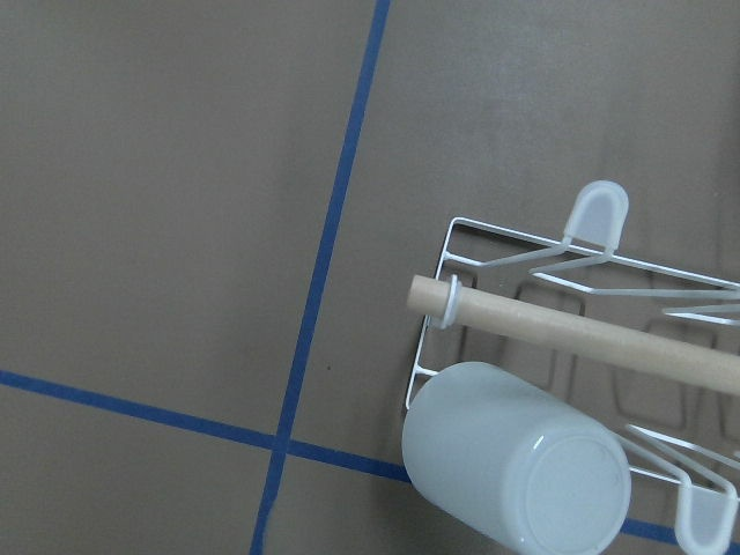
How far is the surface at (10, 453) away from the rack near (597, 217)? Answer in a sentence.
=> A string stretched from the surface at (10, 453) to the rack near (597, 217) would measure 40.9 centimeters.
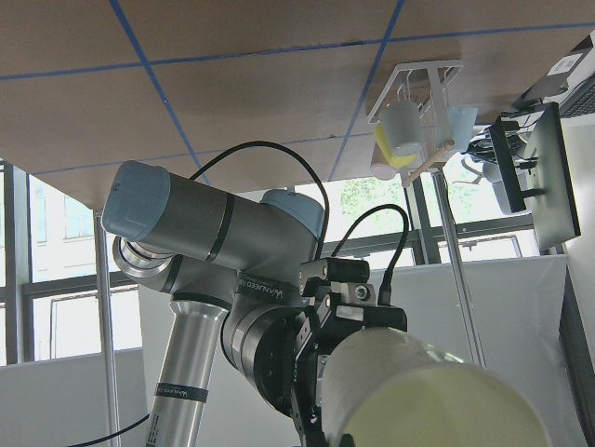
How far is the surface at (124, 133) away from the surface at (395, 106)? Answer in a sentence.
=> A string stretched from the surface at (124, 133) to the surface at (395, 106) would measure 56.0 centimeters.
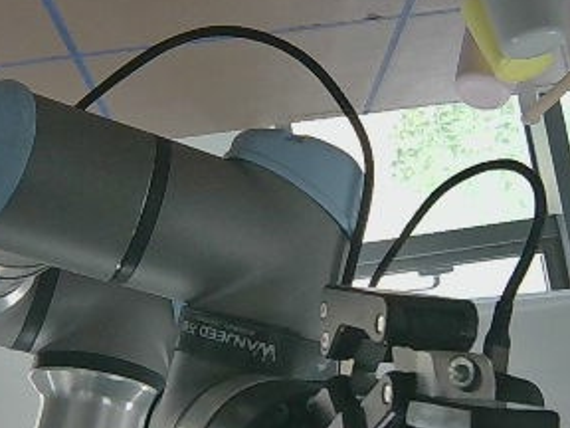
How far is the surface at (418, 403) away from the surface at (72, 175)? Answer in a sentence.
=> A string stretched from the surface at (418, 403) to the surface at (72, 175) would measure 22.6 centimeters.
